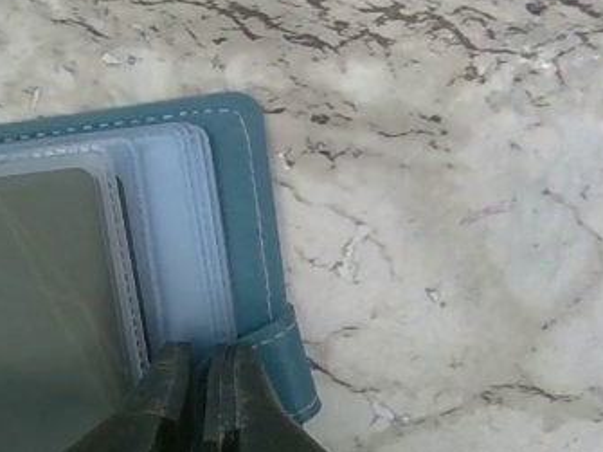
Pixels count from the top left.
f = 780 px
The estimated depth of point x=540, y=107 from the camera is 15 centimeters.
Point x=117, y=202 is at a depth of 15 centimeters.
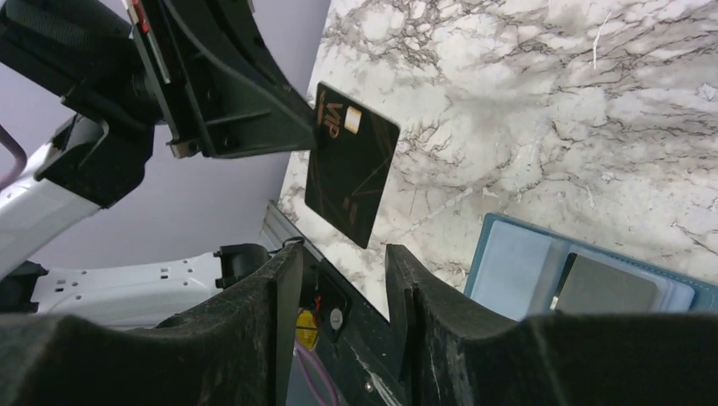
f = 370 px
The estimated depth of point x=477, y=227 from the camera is 33 centimeters.
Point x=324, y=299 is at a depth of 53 centimeters.
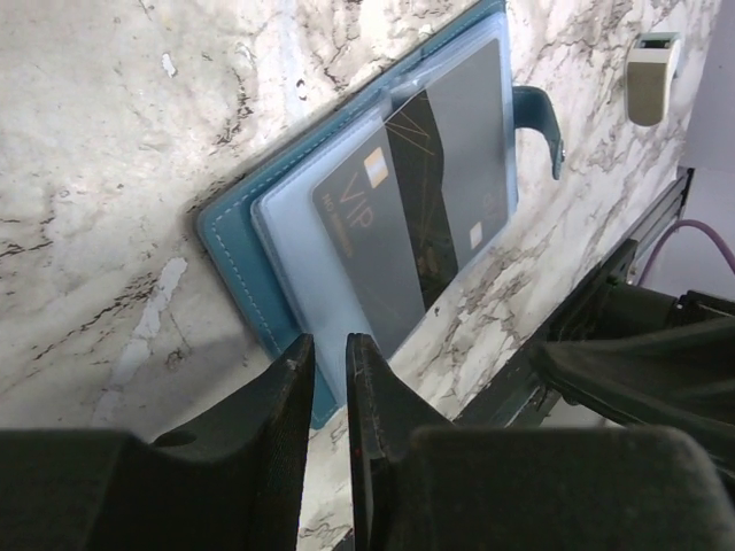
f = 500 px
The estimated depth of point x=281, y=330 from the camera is 15 centimeters.
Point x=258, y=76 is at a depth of 13 centimeters.
